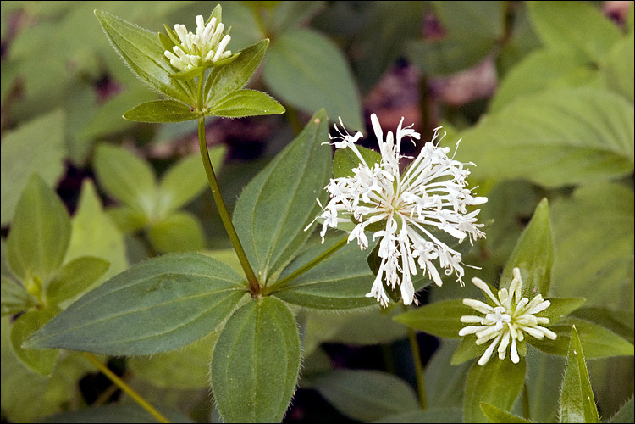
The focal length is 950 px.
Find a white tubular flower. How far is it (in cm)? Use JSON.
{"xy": [405, 209], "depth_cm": 20.2}
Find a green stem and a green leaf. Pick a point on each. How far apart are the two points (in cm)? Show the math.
Green stem: at (223, 210), depth ≈ 21.2 cm
Green leaf: at (148, 308), depth ≈ 22.0 cm
Gap across the image ≈ 2.9 cm
Depth gap = 22.0 − 21.2 = 0.8 cm
Distance = √(gap across the image² + depth gap²) = √(2.9² + 0.8²) = 3.0 cm
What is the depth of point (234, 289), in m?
0.23
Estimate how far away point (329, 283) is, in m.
0.23
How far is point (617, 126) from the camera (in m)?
0.31
